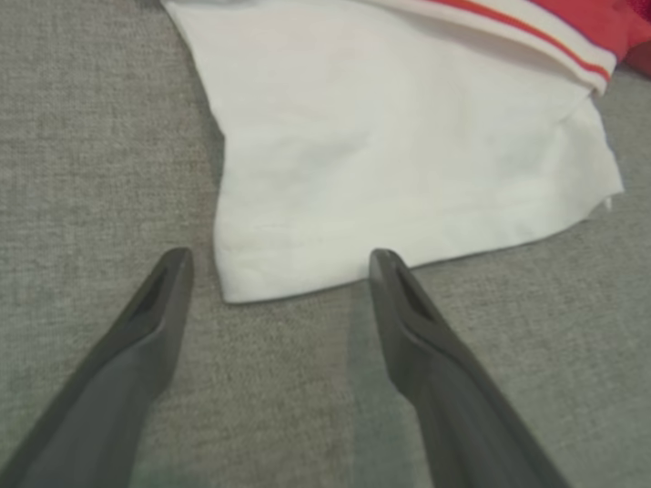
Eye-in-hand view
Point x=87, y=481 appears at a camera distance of 56 mm.
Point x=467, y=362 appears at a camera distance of 78 mm.
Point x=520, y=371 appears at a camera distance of 120 mm.
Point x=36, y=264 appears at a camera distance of 86 mm.
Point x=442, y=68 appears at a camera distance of 143 mm.
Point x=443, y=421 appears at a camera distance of 72 mm.
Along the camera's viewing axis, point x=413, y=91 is 136 mm out.
